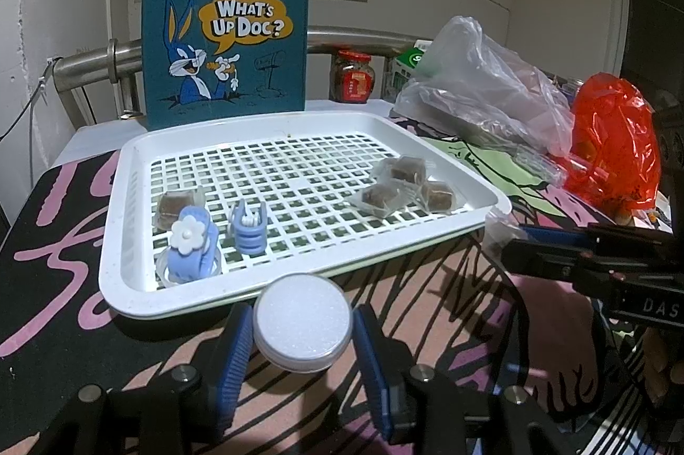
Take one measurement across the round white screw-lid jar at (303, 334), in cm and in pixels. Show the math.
Actual span ≈ 4.0 cm
Opposite edges: (303, 273), (303, 374)
Apparent span = 374 - 273 = 101 px
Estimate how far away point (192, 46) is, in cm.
40.2
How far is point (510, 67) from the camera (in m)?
0.402
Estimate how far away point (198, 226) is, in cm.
17.4
